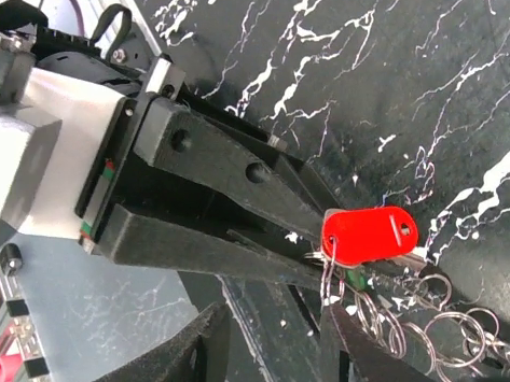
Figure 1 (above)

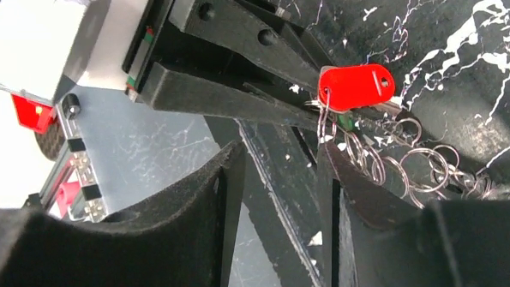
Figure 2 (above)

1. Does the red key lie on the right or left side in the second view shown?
Right
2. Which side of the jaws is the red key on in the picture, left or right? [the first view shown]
Right
